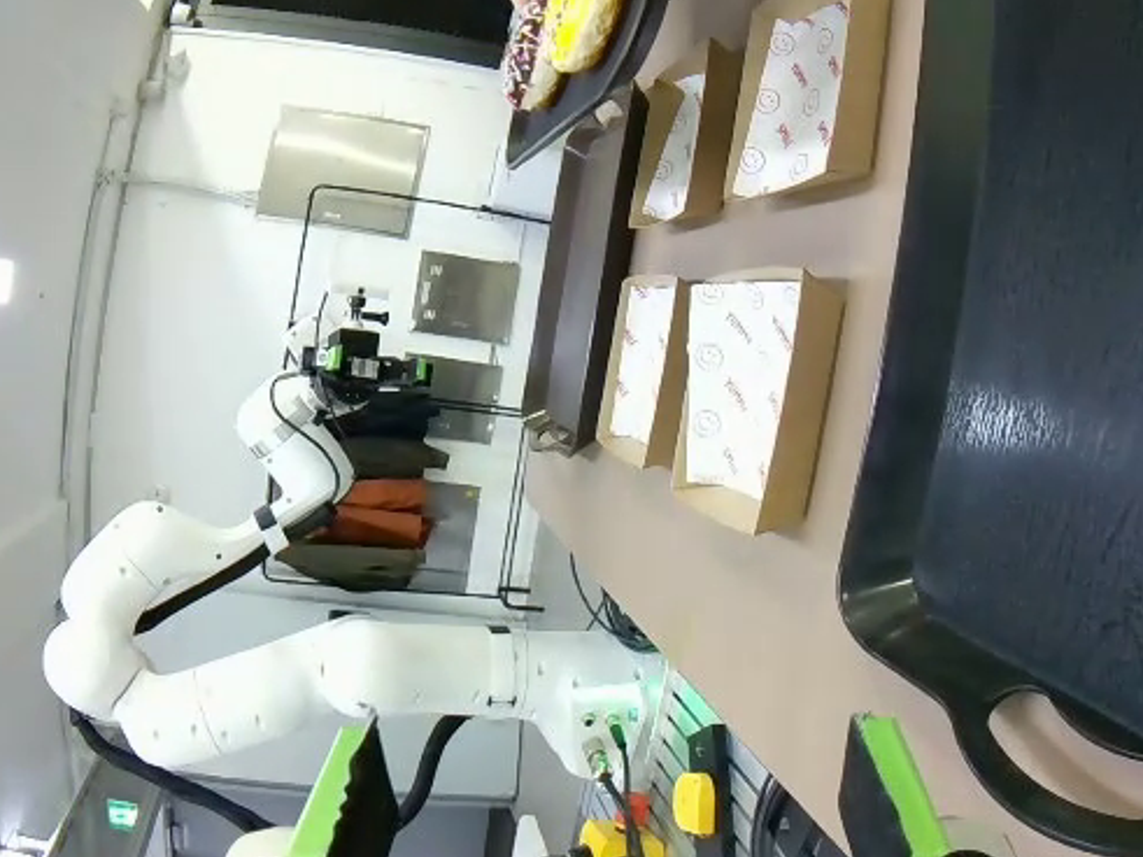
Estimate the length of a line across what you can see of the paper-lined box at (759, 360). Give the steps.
Real size: about 15.3 cm
Endpoints: (738, 529), (771, 268)
Apparent size = sqrt((771 - 738)^2 + (529 - 268)^2) = 263 px
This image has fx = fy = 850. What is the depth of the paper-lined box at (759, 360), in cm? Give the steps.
Distance = focal length * real size / apparent size = 850 * 15.3 / 263 = 49.4 cm
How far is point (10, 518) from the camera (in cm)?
302.8
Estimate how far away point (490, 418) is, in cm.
455.1
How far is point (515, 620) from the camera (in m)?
4.588
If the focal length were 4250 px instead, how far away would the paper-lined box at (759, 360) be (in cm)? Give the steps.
Distance = focal length * real size / apparent size = 4250 * 15.3 / 263 = 247.2 cm
